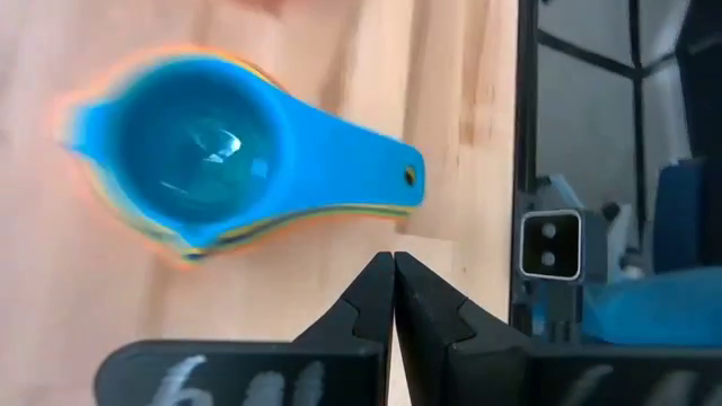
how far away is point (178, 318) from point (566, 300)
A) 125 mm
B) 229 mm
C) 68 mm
B)
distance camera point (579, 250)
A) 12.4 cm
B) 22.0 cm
B)
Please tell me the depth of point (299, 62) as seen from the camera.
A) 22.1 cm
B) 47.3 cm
A)
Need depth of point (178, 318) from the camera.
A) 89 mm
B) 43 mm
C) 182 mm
C)
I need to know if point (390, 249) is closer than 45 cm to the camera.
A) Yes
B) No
A)
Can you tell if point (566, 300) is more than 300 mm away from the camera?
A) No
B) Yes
A)
